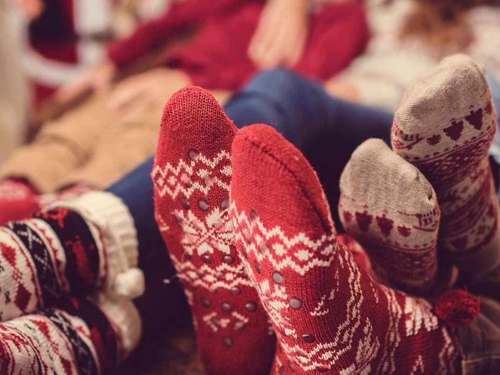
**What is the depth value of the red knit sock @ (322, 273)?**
51.4 cm from the camera.

